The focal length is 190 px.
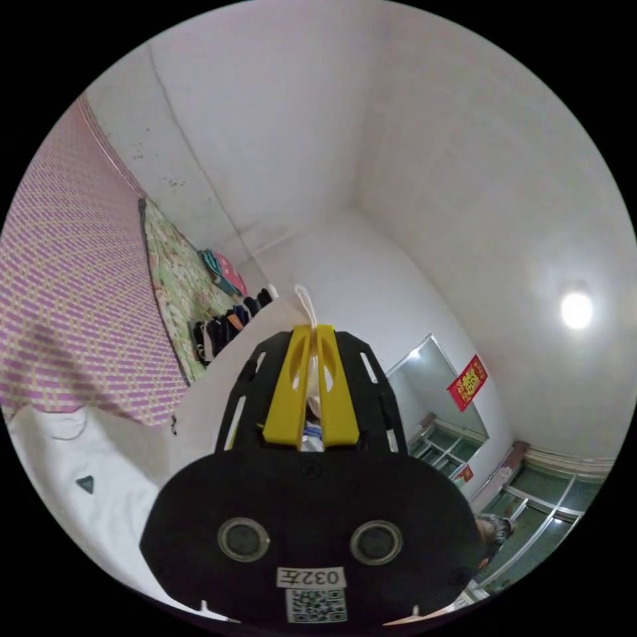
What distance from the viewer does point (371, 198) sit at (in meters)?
2.351

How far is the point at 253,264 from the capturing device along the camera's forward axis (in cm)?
253.1

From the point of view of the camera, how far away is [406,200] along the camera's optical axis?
1.910 meters

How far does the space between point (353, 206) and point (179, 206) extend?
257.0cm

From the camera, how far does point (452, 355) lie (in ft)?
7.969

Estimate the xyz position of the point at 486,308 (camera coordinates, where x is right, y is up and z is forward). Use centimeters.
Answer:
(212.9, 22.0, 186.1)

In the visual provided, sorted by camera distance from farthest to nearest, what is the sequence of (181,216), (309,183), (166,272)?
(309,183), (181,216), (166,272)

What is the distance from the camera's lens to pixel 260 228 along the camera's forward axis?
219.3 centimetres

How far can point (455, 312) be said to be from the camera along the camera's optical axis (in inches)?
96.83

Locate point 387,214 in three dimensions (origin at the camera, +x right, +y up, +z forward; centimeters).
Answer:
(96.5, 161.9, 235.6)

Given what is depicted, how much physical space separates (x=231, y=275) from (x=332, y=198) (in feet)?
5.954

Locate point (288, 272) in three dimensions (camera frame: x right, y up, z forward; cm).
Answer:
(-46.0, 75.2, 255.5)

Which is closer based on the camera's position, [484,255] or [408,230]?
[484,255]

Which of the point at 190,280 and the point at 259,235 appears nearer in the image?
the point at 190,280

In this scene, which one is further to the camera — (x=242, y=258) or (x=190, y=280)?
(x=242, y=258)

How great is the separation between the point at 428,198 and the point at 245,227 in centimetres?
220.6

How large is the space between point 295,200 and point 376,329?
202.4 centimetres

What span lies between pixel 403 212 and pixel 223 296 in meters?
2.469

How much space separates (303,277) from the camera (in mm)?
2548

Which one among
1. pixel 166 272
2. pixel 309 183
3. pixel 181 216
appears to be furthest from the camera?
pixel 309 183

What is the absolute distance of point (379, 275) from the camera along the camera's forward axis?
2.587 meters

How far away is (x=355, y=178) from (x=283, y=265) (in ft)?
5.568

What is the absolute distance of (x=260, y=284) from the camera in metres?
2.458
